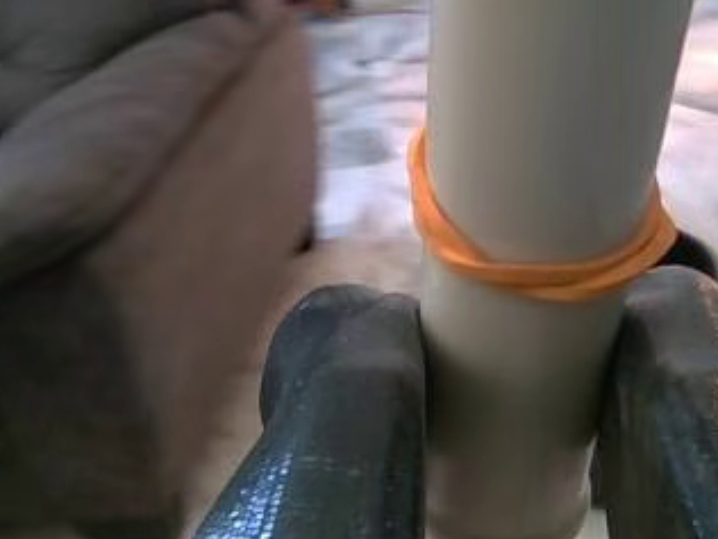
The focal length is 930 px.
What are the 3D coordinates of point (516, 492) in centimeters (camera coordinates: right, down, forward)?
(1.7, 2.4, 9.9)

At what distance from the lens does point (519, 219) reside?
7.5 cm

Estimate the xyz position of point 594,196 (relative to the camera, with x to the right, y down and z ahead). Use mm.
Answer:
(19, -6, 74)

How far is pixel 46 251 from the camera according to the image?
97.6cm

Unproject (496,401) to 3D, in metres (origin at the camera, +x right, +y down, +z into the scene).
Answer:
(0.013, 0.013, 0.089)

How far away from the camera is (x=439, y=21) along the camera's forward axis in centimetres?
7.2

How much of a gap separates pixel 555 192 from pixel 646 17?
0.015m

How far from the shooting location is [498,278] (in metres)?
0.078

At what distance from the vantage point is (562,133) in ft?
0.231

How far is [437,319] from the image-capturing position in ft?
0.288

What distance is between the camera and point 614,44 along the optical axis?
67mm

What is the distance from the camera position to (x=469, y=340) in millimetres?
85

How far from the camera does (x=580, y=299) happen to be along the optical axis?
7.9 cm
